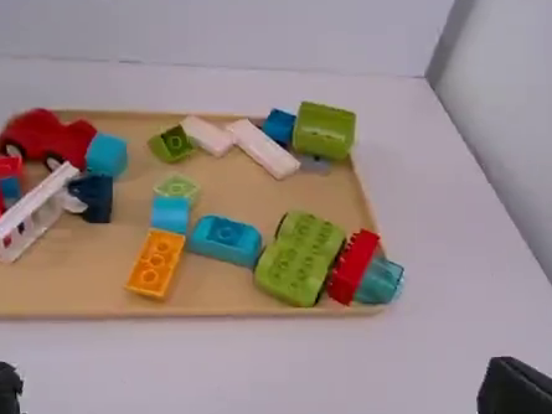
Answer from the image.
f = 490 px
Tell me the distance from the camera to the spot at pixel (11,15). Use centimetres. Just the number.

58.9

Estimate the camera's range to the spot at pixel (419,241). Use centimetres. Just the number.

50.0

Looking at this photo, what's the depth of the spot at pixel (207,372) in centimetres? Just the number.

36.5

Work out how far the spot at pixel (192,239) is from the camera's viewpoint. Use centimetres. Just the number.

42.7

Distance of the spot at pixel (34,382) from the lens in centimetres? Just the number.

33.7

